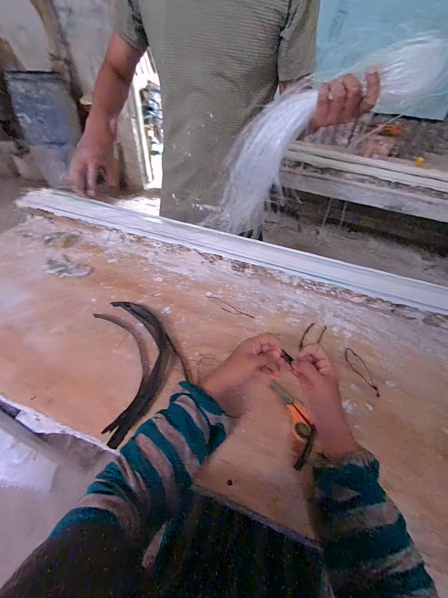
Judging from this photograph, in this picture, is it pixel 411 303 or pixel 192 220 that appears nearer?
pixel 411 303

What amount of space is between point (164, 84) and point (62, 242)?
0.502m

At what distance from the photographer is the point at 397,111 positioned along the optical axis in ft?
6.042

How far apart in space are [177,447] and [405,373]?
0.479 metres

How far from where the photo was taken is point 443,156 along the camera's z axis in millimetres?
1656

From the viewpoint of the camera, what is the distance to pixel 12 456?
105.9cm

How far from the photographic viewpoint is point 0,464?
104.4cm

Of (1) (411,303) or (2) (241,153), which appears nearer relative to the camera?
(2) (241,153)

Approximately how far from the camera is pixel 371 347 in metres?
0.574

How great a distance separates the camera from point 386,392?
49.2cm

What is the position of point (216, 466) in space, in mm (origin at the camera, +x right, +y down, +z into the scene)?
(-11, 253, 393)

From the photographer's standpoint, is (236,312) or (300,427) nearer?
(300,427)

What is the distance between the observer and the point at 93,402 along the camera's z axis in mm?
453

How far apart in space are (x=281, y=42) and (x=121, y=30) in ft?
1.328

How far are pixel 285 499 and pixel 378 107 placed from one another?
2.552 meters

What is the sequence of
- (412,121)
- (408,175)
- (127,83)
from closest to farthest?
(127,83)
(408,175)
(412,121)

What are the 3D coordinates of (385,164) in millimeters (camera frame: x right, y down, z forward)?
(799, -663, 1281)

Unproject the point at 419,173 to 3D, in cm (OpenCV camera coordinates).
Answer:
(90.8, -58.4, 120.5)

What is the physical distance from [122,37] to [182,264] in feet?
1.924

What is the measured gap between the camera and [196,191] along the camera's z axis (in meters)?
0.770

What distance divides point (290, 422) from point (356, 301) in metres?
0.361

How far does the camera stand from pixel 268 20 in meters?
0.548

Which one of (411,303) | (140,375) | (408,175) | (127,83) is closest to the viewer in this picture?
(140,375)
